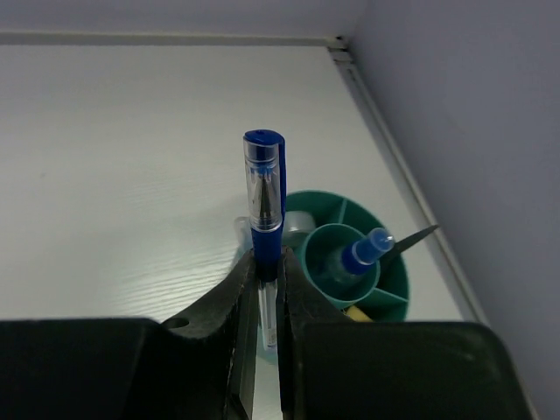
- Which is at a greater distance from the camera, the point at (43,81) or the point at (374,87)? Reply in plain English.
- Depth comparison of the point at (43,81) and the point at (374,87): the farther is the point at (374,87).
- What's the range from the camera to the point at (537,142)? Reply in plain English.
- As far as I can tell, the point at (537,142) is 36.8 cm from the camera.
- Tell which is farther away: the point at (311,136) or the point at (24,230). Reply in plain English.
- Of the point at (311,136) and the point at (24,230), the one with the larger depth is the point at (311,136).
